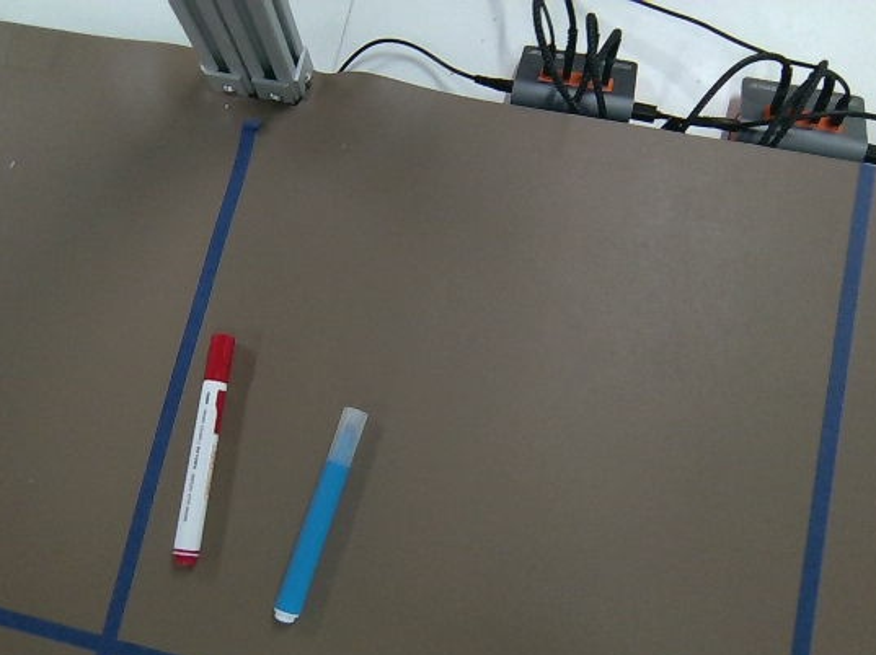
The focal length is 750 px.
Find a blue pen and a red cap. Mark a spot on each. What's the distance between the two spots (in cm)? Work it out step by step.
Blue pen: at (300, 571), depth: about 43.8 cm
Red cap: at (221, 346), depth: about 46.4 cm
Gap in the image plane: about 14.3 cm
Depth gap = 46.4 - 43.8 = 2.6 cm
Distance = sqrt(gap in the image plane^2 + depth gap^2) = sqrt(14.3^2 + 2.6^2) = 14.5 cm
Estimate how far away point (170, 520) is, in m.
0.461
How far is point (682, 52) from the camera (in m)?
0.615
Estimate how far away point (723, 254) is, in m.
0.476
